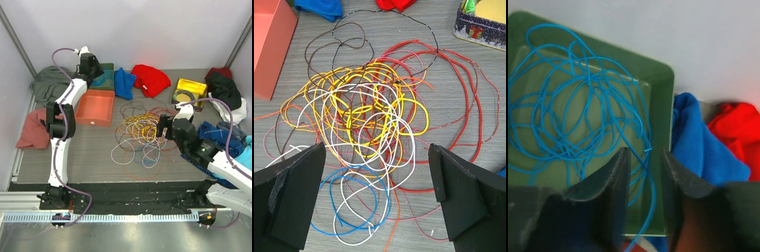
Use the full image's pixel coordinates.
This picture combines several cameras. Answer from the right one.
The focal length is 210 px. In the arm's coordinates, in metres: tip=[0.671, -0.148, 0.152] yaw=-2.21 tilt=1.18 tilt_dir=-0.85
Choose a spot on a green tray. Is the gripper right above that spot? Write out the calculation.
Green tray: pixel (661, 105)
Where the gripper would land: (599, 164)
Error right in the image ≈ 0.066 m
Error up in the image ≈ 0.075 m
Image right, in the arm's axes = (cos(yaw), sin(yaw)) = (cos(-2.21), sin(-2.21)) = (-0.597, -0.803)
Image up, in the arm's axes = (-sin(yaw), cos(yaw)) = (0.803, -0.597)
Move = error right × image right + error up × image up = 0.066 × (-0.597, -0.803) + 0.075 × (0.803, -0.597) = (0.021, -0.098) m
Target = tip + move = (0.671, -0.148) + (0.021, -0.098) = (0.692, -0.246) m
Distance to move = √(0.021² + (-0.098)²) = 0.100 m
Lined up (within 0.02 m)? 0.100 ≥ 0.02, so no
